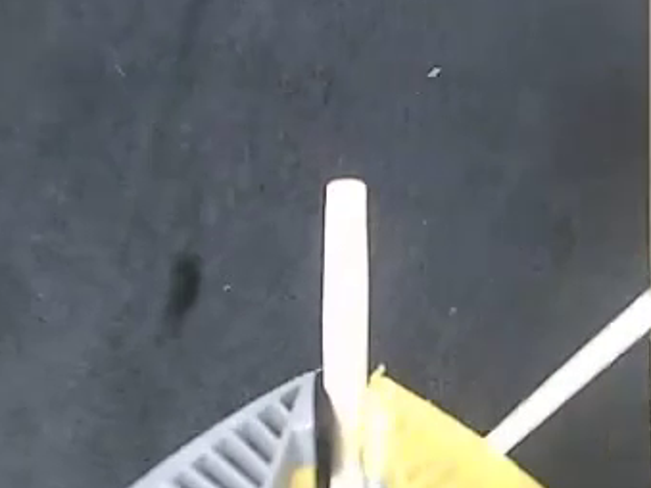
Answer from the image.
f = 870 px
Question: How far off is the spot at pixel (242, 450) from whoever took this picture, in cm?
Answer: 11.5

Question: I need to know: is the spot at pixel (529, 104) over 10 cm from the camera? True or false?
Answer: true

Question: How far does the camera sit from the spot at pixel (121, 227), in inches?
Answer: 9.0

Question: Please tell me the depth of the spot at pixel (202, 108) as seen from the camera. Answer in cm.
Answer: 22.0

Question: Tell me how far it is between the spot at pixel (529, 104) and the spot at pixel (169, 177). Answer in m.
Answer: 0.093

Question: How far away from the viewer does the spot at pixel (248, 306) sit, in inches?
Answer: 9.1

